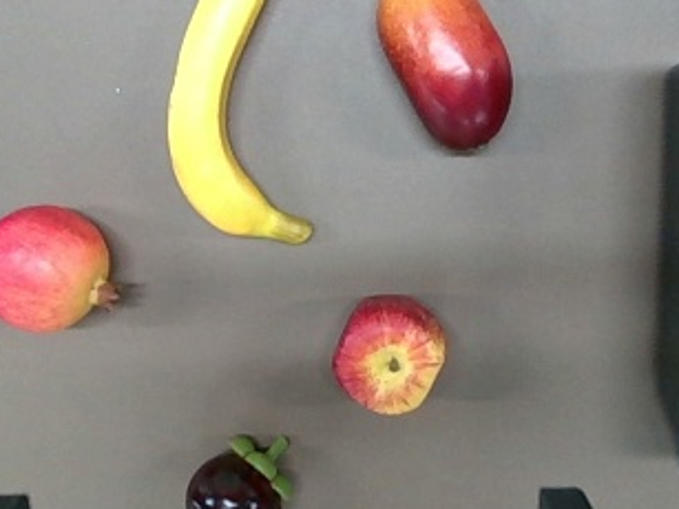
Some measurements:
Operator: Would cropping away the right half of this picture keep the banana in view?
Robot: yes
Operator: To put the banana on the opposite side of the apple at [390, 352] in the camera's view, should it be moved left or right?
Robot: right
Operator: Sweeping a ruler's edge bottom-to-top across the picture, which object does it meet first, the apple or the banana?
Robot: the apple
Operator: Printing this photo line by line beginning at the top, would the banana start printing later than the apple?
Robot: no
